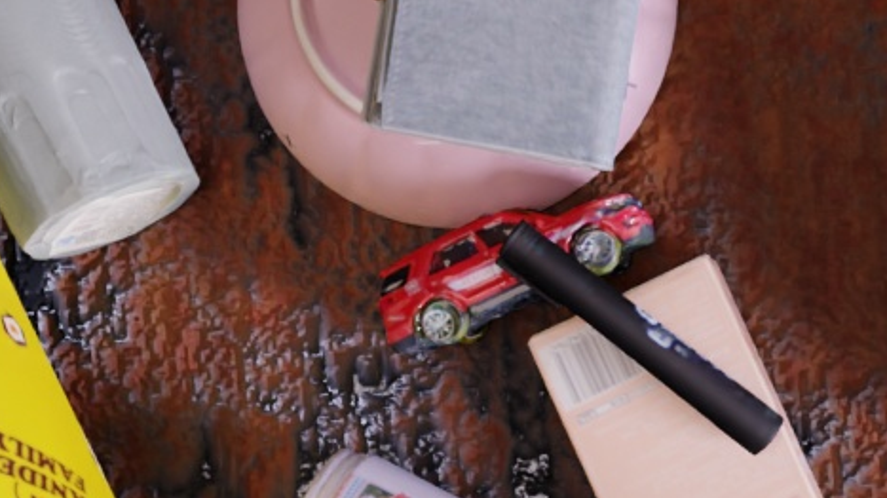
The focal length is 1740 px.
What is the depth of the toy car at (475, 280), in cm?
72.0
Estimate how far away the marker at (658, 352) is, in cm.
68.9
